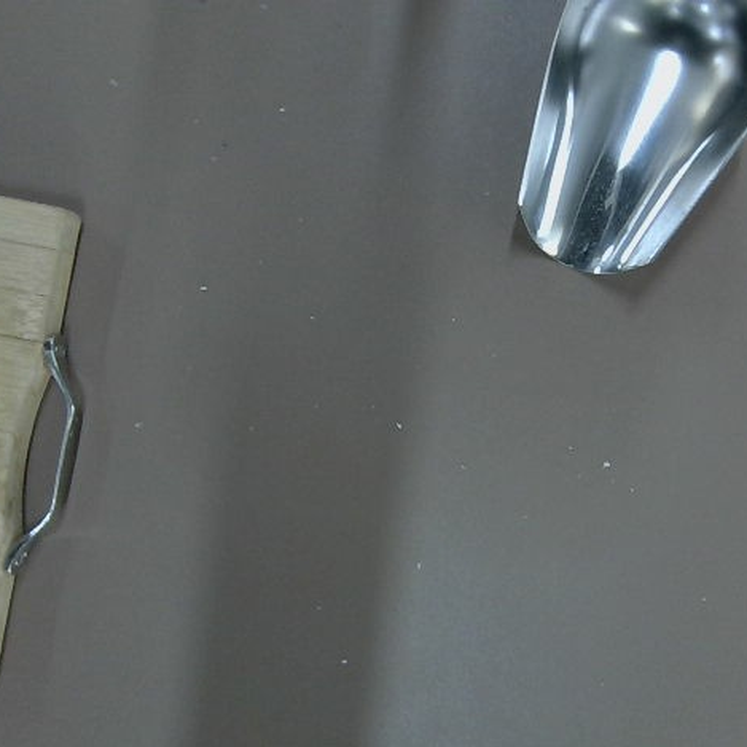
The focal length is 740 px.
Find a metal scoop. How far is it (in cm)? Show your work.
Position in the image: (657, 88)
Opposite edges: (540, 104), (736, 148)
Size in pixels = sqrt((736 - 540)^2 + (148 - 104)^2) = 201 px
Actual size: about 8.9 cm
Depth = focal length * actual size / size in pixels = 740 * 8.9 / 201 = 32.8 cm
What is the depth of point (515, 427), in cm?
35.9
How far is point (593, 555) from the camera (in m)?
0.359
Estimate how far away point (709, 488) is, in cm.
35.7
